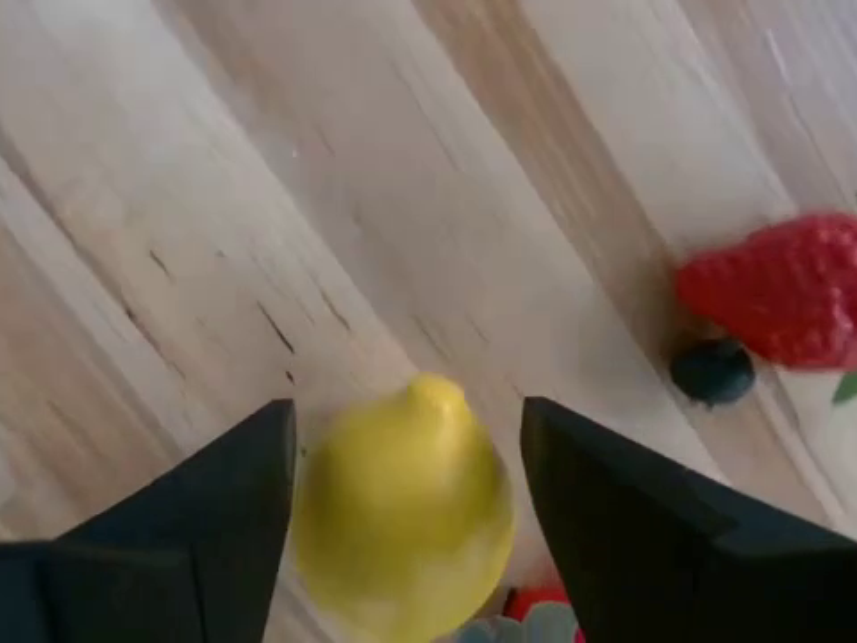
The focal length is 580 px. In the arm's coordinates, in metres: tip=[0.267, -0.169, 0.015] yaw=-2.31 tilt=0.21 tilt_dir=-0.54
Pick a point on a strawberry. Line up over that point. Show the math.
Strawberry: pixel (797, 284)
Where the gripper would land: (417, 424)
Gap right in the image ≈ 0.069 m
Gap up in the image ≈ 0.027 m
Image right, in the arm's axes = (cos(yaw), sin(yaw)) = (cos(-2.31), sin(-2.31)) = (-0.674, -0.739)
Image up, in the arm's axes = (-sin(yaw), cos(yaw)) = (0.739, -0.674)
Move = gap right * image right + gap up * image up = 0.069 * (-0.674, -0.739) + 0.027 * (0.739, -0.674) = (-0.027, -0.069) m
Goal = tip + move = (0.267, -0.169) + (-0.027, -0.069) = (0.240, -0.238) m
Length of the move = sqrt((-0.027)^2 + (-0.069)^2) = 0.074 m
Lined up before the move (within 0.02 m)? 0.074 >= 0.02, so no
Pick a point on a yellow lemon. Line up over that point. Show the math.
Yellow lemon: pixel (402, 509)
Where the gripper would land: (417, 424)
Gap right in the image ≈ -0.003 m
Gap up in the image ≈ -0.011 m
Image right, in the arm's axes = (cos(yaw), sin(yaw)) = (cos(-2.31), sin(-2.31)) = (-0.674, -0.739)
Image up, in the arm's axes = (-sin(yaw), cos(yaw)) = (0.739, -0.674)
Move = gap right * image right + gap up * image up = -0.003 * (-0.674, -0.739) + (-0.011) * (0.739, -0.674) = (-0.006, 0.010) m
Goal = tip + move = (0.267, -0.169) + (-0.006, 0.010) = (0.261, -0.159) m
Length of the move = sqrt((-0.006)^2 + 0.010^2) = 0.012 m
Lined up before the move (within 0.02 m)? 0.012 < 0.02, so yes
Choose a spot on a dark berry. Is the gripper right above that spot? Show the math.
Dark berry: pixel (713, 372)
Where the gripper would land: (417, 424)
Gap right in the image ≈ 0.065 m
Gap up in the image ≈ 0.006 m
Image right, in the arm's axes = (cos(yaw), sin(yaw)) = (cos(-2.31), sin(-2.31)) = (-0.674, -0.739)
Image up, in the arm's axes = (-sin(yaw), cos(yaw)) = (0.739, -0.674)
Move = gap right * image right + gap up * image up = 0.065 * (-0.674, -0.739) + 0.006 * (0.739, -0.674) = (-0.039, -0.052) m
Goal = tip + move = (0.267, -0.169) + (-0.039, -0.052) = (0.228, -0.221) m
Length of the move = sqrt((-0.039)^2 + (-0.052)^2) = 0.065 m
Lined up (within 0.02 m)? 0.065 >= 0.02, so no
